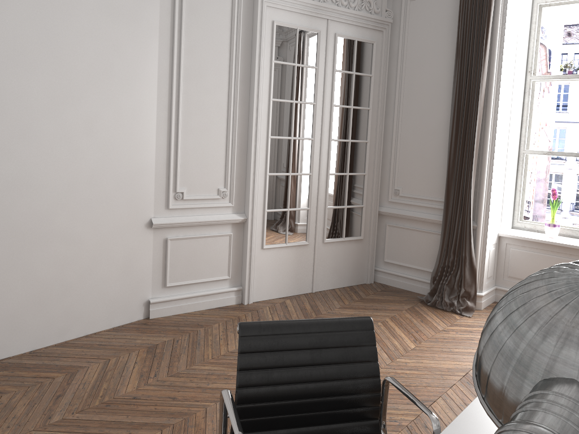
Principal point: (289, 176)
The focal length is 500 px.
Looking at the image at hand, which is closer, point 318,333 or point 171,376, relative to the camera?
point 318,333

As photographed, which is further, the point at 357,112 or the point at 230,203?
the point at 357,112

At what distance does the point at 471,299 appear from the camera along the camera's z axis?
180 inches

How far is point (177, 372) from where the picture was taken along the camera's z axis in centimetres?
317

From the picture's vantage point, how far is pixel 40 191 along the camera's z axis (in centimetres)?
331

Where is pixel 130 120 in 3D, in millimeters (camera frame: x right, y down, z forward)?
(-1198, -420, 3761)

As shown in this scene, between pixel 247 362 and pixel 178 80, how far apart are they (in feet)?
9.41

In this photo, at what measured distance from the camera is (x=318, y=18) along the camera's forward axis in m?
4.63

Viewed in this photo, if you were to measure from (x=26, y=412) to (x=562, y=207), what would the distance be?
7214 millimetres

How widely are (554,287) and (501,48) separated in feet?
15.0

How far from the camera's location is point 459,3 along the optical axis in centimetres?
474

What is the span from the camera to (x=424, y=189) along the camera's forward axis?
5.03 m

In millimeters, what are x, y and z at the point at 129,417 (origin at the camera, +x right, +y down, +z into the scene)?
(-849, 1281, 2656)

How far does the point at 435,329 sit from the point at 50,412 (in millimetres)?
2873

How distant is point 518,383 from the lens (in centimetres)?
41

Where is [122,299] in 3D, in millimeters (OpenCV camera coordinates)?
(-1289, 952, 3856)

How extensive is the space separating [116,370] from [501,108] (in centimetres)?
385

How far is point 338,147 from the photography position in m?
4.92

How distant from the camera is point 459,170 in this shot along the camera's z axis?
15.4ft

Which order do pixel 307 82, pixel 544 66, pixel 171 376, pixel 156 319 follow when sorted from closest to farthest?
pixel 171 376 < pixel 156 319 < pixel 307 82 < pixel 544 66

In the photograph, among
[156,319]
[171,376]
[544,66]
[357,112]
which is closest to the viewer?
[171,376]

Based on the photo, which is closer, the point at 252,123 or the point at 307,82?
the point at 252,123

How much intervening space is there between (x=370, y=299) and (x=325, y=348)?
128 inches
